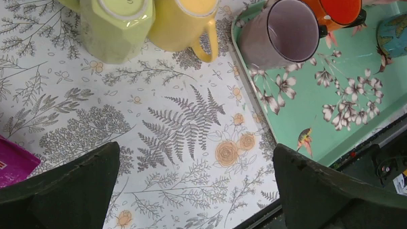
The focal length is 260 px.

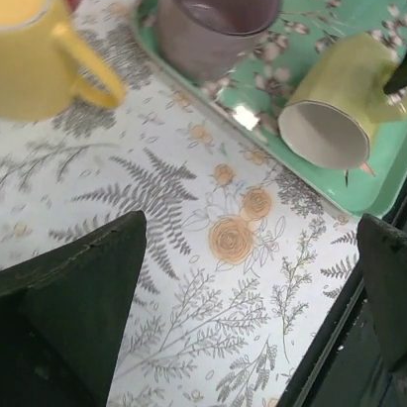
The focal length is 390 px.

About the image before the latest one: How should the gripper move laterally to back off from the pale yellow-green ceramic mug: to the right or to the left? right
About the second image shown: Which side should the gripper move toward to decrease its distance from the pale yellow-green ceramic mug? right
